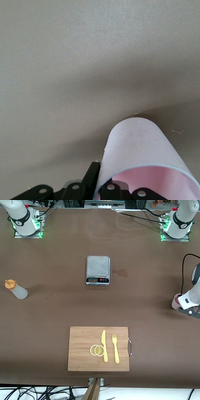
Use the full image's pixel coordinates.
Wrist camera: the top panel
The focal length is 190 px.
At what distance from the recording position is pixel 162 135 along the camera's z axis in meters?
0.171

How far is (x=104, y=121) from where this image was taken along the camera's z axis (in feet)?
0.677

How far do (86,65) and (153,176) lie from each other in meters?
0.131

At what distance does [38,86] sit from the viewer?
0.206 metres

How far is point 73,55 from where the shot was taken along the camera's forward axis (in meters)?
0.191

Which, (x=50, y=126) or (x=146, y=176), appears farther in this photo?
(x=50, y=126)

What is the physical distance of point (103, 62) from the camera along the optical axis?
0.619 ft

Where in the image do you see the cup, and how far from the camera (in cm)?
(146, 151), 12.8 cm

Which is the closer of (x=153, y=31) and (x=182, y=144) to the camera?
(x=153, y=31)

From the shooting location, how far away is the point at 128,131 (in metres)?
0.169

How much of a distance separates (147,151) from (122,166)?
0.023 meters

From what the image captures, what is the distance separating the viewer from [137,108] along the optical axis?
19.7 cm

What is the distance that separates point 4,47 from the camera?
0.199 meters

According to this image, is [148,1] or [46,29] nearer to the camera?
[148,1]

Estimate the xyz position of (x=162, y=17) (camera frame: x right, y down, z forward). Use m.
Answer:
(0.058, -0.076, 0.169)

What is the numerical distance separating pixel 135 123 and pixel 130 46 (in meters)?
0.077

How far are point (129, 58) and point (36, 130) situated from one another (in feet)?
0.443

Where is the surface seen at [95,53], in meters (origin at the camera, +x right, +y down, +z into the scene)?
(-0.004, -0.047, 0.187)
